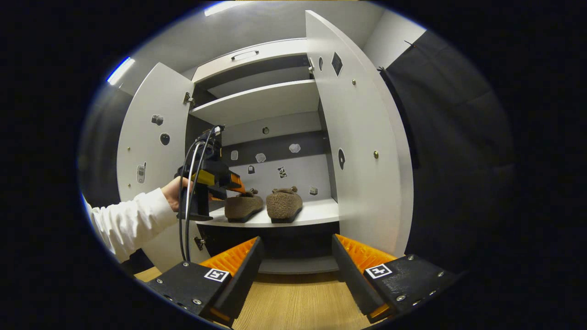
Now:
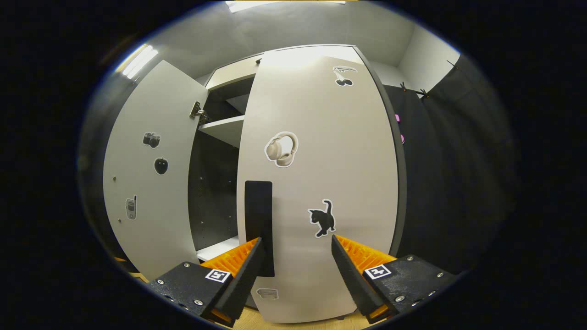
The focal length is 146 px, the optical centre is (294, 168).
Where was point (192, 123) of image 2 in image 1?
[185, 108]
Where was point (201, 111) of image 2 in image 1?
[190, 99]
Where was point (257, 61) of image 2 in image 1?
[233, 57]
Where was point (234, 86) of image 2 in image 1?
[213, 78]
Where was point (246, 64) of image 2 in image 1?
[222, 60]
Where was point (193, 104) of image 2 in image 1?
[184, 94]
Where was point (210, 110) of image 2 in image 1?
[197, 98]
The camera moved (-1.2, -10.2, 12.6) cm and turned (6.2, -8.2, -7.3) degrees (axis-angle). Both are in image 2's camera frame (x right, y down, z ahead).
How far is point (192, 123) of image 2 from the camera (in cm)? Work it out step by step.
In image 1: (185, 108)
Lens distortion: too large to triangulate
Estimated depth ≈ 32.5 cm
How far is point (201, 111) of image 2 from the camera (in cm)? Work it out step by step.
In image 1: (190, 99)
Lens distortion: too large to triangulate
Estimated depth ≈ 33.9 cm
